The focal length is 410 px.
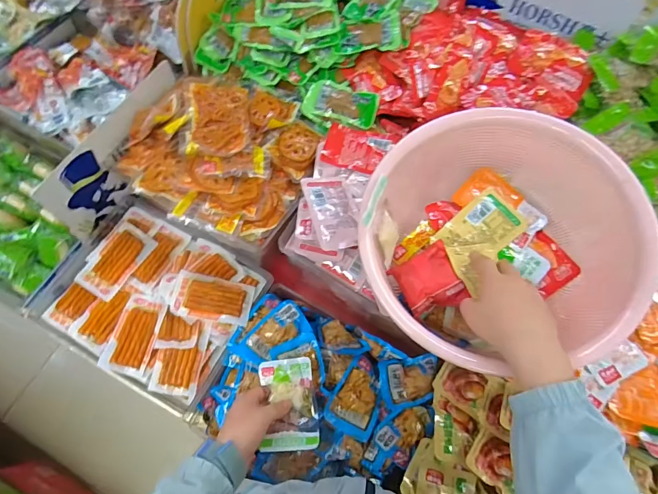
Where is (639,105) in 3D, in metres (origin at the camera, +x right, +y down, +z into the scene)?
(0.437, -0.199, 0.570)

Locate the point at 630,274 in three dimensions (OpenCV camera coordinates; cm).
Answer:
(32.4, 2.9, 43.7)

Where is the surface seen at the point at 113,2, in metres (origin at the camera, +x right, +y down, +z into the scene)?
(-0.391, -0.443, 0.734)

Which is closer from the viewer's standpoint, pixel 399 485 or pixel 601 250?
pixel 601 250

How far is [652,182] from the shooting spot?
1.759 ft

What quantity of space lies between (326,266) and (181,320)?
24.2cm

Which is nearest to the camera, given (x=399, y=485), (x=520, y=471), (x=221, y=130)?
(x=520, y=471)

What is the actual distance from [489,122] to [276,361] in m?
0.429

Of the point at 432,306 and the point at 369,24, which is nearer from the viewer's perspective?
the point at 432,306

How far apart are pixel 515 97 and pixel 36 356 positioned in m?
1.665

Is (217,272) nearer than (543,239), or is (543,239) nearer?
(543,239)

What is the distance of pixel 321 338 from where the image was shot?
0.611 m

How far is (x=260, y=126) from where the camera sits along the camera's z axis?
66.8 cm

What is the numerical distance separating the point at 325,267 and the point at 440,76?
34.5cm

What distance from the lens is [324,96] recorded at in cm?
66.9

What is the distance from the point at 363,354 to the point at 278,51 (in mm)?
503

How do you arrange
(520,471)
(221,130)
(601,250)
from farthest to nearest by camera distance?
(221,130)
(601,250)
(520,471)

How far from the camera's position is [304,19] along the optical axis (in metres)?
0.657

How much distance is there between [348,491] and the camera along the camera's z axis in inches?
18.01

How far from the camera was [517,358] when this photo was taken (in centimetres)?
38.2

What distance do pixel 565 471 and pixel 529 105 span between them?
1.596ft

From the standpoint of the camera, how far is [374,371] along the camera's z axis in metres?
0.596

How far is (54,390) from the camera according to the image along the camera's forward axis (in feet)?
4.725
